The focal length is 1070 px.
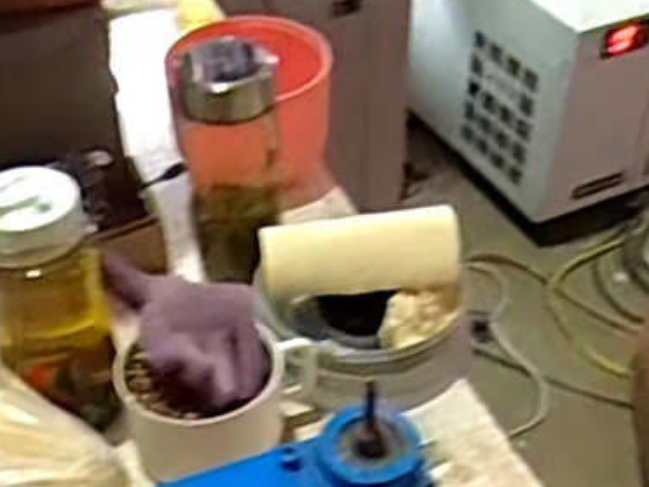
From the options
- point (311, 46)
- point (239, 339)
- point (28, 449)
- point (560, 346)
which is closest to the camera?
point (28, 449)

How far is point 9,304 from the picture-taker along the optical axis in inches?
27.38

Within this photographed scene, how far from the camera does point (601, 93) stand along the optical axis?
1919 mm

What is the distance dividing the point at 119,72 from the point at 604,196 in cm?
104.6

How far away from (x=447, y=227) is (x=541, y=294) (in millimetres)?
1202

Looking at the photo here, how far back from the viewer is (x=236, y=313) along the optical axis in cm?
73.7

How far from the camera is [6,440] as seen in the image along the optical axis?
0.66 metres

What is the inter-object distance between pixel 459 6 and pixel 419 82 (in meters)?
0.23

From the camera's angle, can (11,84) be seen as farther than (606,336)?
No

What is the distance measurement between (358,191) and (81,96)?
883 mm

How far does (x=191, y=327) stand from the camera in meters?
0.74

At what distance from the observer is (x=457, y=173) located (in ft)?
7.14

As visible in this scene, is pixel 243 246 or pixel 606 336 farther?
pixel 606 336

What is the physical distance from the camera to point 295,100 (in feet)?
3.22

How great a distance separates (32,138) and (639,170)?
146.4cm

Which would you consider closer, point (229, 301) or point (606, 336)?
point (229, 301)

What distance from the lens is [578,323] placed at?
6.208 ft

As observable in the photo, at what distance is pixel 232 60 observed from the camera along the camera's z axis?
771mm

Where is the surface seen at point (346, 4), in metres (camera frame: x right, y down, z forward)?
(0.030, -0.330, 1.531)

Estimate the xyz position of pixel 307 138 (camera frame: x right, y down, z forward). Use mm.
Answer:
(-15, -95, 994)

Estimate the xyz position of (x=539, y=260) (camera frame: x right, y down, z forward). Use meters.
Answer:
(0.410, 0.035, 2.045)

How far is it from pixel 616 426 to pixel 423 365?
0.92 m

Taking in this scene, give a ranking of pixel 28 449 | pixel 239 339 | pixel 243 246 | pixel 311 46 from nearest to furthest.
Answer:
pixel 28 449, pixel 239 339, pixel 243 246, pixel 311 46
